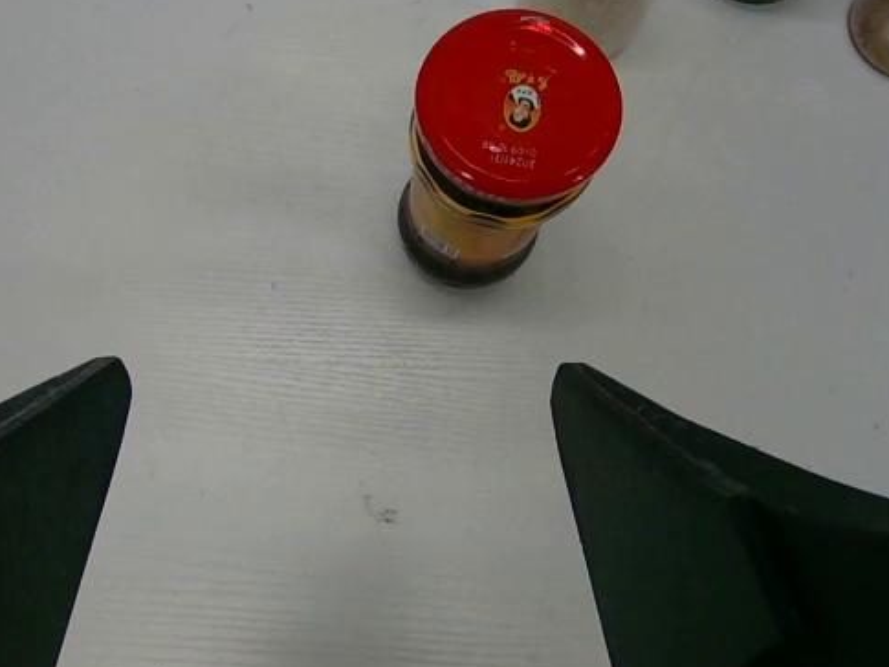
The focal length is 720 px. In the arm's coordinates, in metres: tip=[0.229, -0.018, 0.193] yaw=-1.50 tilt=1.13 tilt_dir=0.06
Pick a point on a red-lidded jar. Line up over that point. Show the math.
Red-lidded jar: pixel (517, 98)
Going straight down, the gripper lands at: (349, 428)
Offset right in the image ≈ 0.052 m
Offset up in the image ≈ 0.092 m
Image right, in the arm's axes = (cos(yaw), sin(yaw)) = (cos(-1.50), sin(-1.50)) = (0.071, -0.997)
Image up, in the arm's axes = (-sin(yaw), cos(yaw)) = (0.997, 0.071)
Move = offset right × image right + offset up × image up = 0.052 × (0.071, -0.997) + 0.092 × (0.997, 0.071) = (0.095, -0.045) m
New position = tip + move = (0.229, -0.018) + (0.095, -0.045) = (0.324, -0.063) m
Distance to move = √(0.095² + (-0.045)²) = 0.105 m
Already lined up (within 0.02 m)? 0.105 ≥ 0.02, so no
